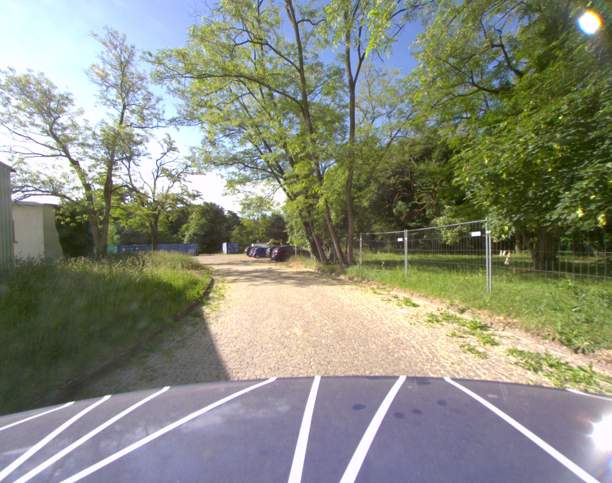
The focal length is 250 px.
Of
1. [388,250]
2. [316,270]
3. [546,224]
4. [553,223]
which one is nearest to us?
[553,223]

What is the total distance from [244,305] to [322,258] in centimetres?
1147

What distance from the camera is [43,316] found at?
355 centimetres

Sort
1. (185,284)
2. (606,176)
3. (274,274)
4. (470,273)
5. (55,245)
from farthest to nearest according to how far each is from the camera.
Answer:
(55,245) → (274,274) → (470,273) → (185,284) → (606,176)

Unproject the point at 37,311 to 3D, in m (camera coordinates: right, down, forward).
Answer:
(-3.63, 0.96, 3.56)

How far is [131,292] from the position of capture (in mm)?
5653

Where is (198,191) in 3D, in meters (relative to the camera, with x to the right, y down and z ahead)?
(-12.43, -5.77, 30.27)

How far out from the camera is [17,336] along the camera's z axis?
11.0 ft

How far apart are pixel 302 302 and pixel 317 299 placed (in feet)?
1.62

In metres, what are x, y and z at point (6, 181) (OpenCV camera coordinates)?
(-10.18, -2.03, 9.19)

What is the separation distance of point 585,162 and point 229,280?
13567 millimetres

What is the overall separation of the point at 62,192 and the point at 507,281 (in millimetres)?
22377

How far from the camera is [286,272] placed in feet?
53.8

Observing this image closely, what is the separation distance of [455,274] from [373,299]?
562 centimetres

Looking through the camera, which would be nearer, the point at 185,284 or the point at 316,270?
the point at 185,284

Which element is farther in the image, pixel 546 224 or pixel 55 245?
pixel 55 245

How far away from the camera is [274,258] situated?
26.2 meters

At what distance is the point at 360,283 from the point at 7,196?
12903mm

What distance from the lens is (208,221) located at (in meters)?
65.3

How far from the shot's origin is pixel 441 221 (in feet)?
86.5

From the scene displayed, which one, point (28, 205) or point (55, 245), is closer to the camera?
point (28, 205)

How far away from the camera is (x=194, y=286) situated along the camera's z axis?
1023cm

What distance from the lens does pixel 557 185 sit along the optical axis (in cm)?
349
